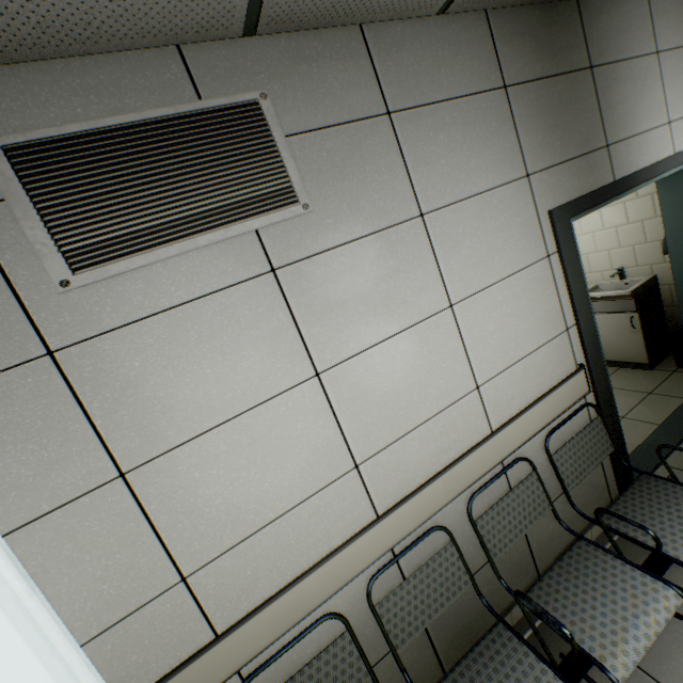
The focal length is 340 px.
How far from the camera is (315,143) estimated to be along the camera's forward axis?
147 cm

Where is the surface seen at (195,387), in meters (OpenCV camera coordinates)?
(-0.56, 0.18, 1.32)

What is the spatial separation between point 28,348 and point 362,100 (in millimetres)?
1641

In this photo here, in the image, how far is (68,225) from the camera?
1.13m

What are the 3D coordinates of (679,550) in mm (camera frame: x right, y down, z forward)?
(1663, 1027, 1682)

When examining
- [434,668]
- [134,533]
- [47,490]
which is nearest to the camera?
[47,490]

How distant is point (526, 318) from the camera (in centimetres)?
203

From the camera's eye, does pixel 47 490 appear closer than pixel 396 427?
Yes

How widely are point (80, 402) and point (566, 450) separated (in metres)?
2.51

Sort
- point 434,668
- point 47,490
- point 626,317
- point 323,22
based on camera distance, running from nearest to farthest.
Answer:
point 47,490
point 323,22
point 434,668
point 626,317

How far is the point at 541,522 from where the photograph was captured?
2.16 meters

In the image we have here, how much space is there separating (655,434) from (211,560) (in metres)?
3.60

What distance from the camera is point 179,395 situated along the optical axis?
4.26ft

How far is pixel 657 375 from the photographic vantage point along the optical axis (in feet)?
12.2

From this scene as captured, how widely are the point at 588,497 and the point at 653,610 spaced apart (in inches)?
35.5

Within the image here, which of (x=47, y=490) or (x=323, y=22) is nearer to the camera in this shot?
(x=47, y=490)

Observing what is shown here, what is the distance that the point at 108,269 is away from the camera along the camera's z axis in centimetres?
118

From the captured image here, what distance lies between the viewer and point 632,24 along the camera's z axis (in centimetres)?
233

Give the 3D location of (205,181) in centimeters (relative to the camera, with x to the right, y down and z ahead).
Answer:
(-51, -60, 129)

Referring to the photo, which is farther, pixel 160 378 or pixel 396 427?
pixel 396 427

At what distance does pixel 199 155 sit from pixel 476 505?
2177 mm

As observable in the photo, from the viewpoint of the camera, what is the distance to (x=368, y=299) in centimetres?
161

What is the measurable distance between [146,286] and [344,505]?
4.12 ft
